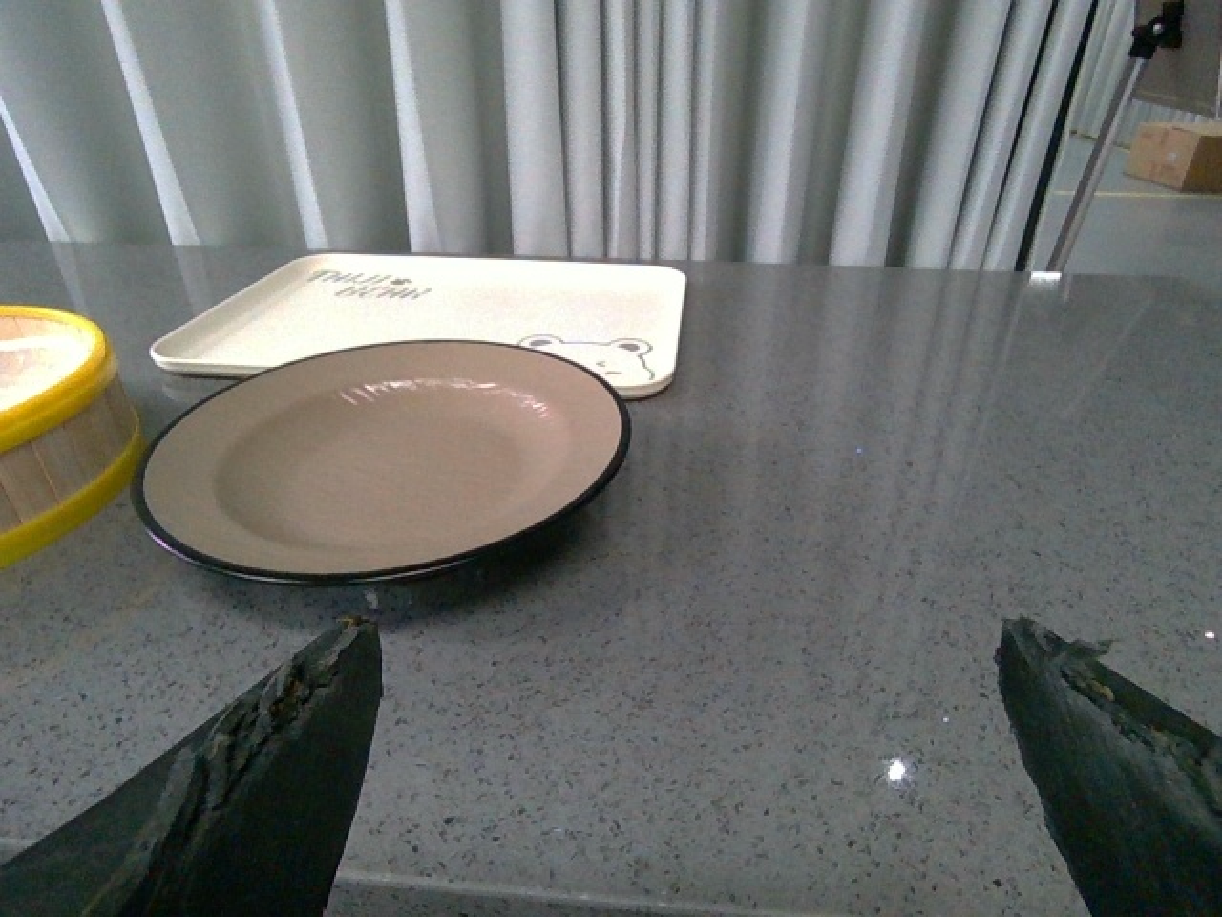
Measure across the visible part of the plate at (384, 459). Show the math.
Actual size ≈ 21.4 cm
Edges: (136, 484), (629, 440)
Apparent size = √((629 - 136)² + (484 - 440)²) = 495 px
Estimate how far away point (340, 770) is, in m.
0.088
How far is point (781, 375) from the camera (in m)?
0.541
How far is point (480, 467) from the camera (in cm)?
39.1
